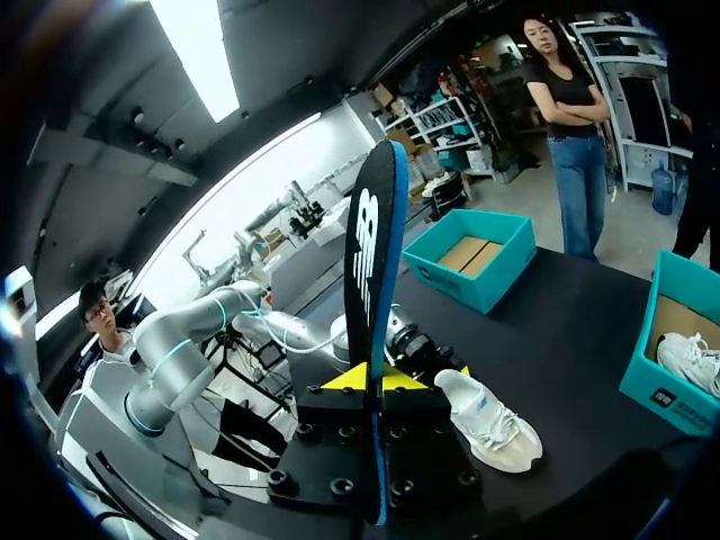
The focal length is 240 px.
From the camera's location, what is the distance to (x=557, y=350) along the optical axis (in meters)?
0.403

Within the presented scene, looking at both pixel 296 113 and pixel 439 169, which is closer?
pixel 439 169

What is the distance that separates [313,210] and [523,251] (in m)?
1.449

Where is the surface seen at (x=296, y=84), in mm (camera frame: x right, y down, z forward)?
(-1602, -3879, 3399)

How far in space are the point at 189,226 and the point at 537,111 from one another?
7626mm

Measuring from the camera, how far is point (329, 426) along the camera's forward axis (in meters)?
0.071

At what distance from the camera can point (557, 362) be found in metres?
0.383

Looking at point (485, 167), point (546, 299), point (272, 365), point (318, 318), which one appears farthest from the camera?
point (485, 167)

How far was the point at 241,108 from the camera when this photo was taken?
297.7 centimetres

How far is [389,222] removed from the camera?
0.083 metres

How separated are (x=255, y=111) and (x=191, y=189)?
6.589 ft

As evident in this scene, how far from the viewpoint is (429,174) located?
110.25 inches

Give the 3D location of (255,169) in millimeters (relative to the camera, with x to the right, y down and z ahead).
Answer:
(-2348, -2112, 3863)

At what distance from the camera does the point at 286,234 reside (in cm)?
435.1

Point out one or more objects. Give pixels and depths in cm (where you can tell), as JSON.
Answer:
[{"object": "insole", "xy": [371, 259]}, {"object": "shoe", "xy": [488, 421], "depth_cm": 32.4}]

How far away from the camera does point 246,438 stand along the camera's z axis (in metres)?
1.038

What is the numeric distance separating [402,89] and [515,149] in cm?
195.6

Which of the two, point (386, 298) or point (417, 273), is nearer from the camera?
point (386, 298)
